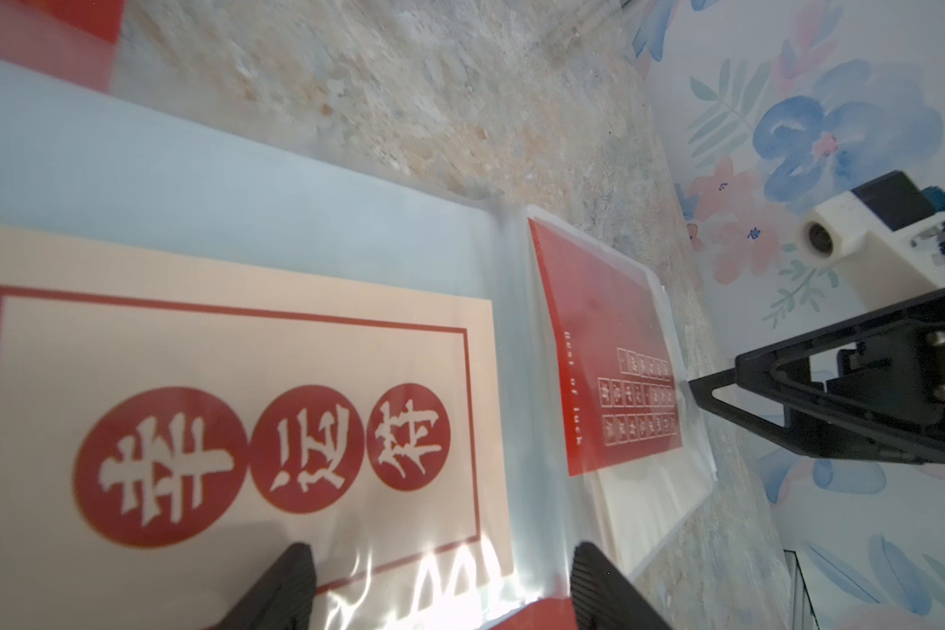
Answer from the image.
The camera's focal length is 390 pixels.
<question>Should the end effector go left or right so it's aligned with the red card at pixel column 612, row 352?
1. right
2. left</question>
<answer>1. right</answer>
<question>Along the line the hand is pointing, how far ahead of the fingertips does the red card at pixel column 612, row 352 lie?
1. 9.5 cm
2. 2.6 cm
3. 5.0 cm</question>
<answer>1. 9.5 cm</answer>
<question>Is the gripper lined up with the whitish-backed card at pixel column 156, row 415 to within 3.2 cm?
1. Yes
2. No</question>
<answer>2. No</answer>
